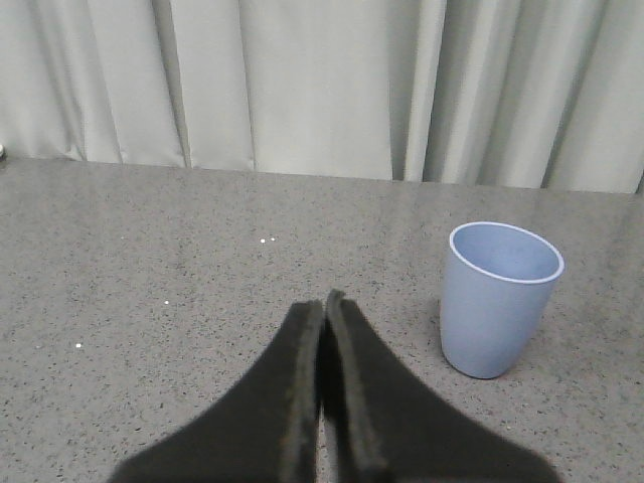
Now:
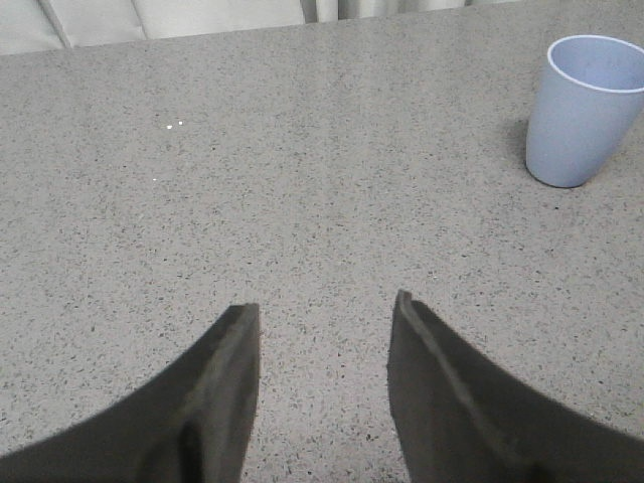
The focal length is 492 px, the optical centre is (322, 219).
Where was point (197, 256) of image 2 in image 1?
hidden
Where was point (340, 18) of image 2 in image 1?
[424, 180]
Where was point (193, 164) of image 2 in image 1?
[279, 275]
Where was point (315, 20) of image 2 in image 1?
[401, 178]
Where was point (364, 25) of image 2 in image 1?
[446, 189]
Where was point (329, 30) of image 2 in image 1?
[413, 188]
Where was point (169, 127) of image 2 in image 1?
[262, 241]
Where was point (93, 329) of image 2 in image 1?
[161, 406]
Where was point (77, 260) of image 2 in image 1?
[161, 338]
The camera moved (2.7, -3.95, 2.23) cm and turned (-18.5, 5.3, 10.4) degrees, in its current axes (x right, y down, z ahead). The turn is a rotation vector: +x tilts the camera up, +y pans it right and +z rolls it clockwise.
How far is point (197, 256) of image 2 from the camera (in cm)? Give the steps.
In image 1: hidden, so can't triangulate
Estimated depth ≈ 38.4 cm
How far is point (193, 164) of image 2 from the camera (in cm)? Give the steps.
In image 1: (279, 275)
Lens distortion: small
Corrected for the turn = (279, 275) rotated by (18.5, -5.3, -10.4) degrees = (228, 126)
Parallax in y = 126 - 164 = -38 px
Pixels from centre = 126 - 219 = -93 px
Depth = (focal length · move down - pixels from centre · move ahead) / parallax = (492 · (-3.95) - (-93) · 2.23) / (-38) = (-1943.4 - (-207.39)) / (-38) = -1736.01 / (-38) = 45.7 cm
